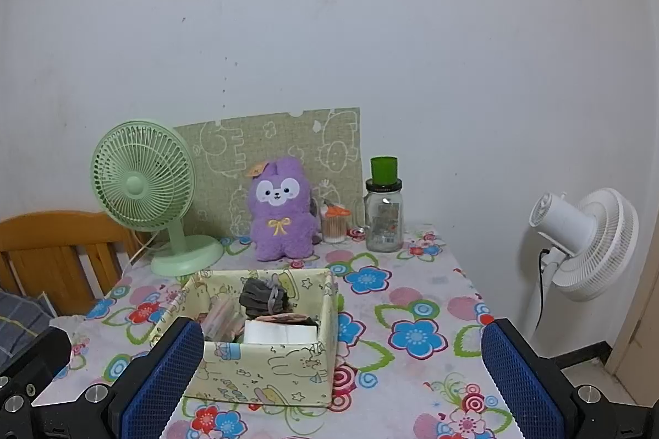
Prompt: I'm curious, is the purple plush toy wider than 5 cm?
Response: Yes.

Prompt: Moving the white fan at (593,236) horizontally to reach the purple plush toy: right or left?
Response: left

Prompt: Given the green desk fan at (141,164), is the white fan at (593,236) left or right of it in the image?
Response: right

Prompt: To get to the green desk fan at (141,164), what vertical direction in the photo does the white fan at (593,236) need to move in?
Response: up

